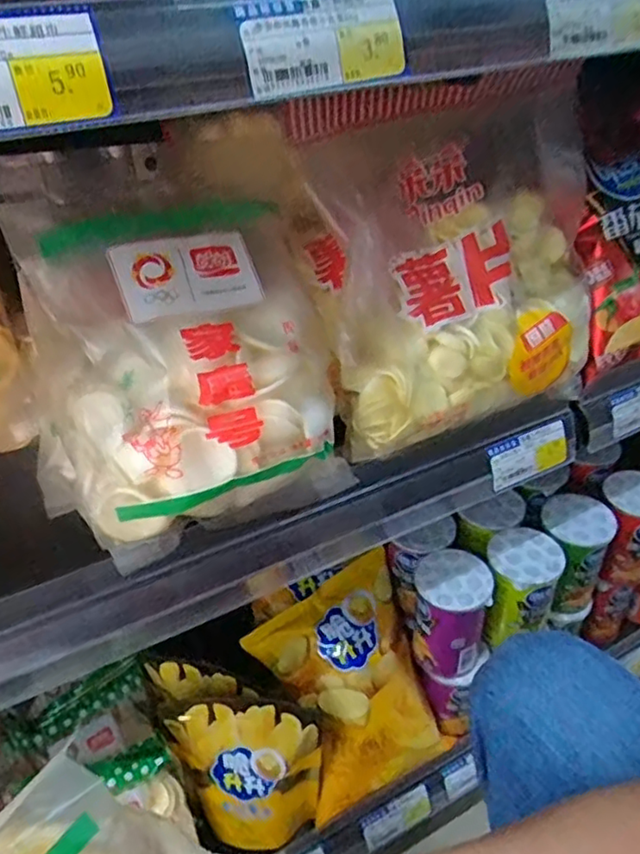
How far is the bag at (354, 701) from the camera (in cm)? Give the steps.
Edges: (318, 587), (397, 780)
True size ≈ 19.9 cm
Apparent size = √((397 - 318)² + (780 - 587)²) = 209 px
Focal length ≈ 640 px
Depth = focal length × true size / apparent size = 640 × 19.9 / 209 = 60.9 cm
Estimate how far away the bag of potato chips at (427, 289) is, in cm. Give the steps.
Edges: (435, 82), (435, 436)
True size ≈ 25.1 cm
Apparent size = 436 - 82 = 354 px
Depth = focal length × true size / apparent size = 640 × 25.1 / 354 = 45.4 cm
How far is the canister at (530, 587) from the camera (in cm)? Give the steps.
Edges: (527, 527), (524, 632)
True size ≈ 10.3 cm
Apparent size = √((527 - 524)² + (632 - 527)²) = 105 px
Depth = focal length × true size / apparent size = 640 × 10.3 / 105 = 62.8 cm
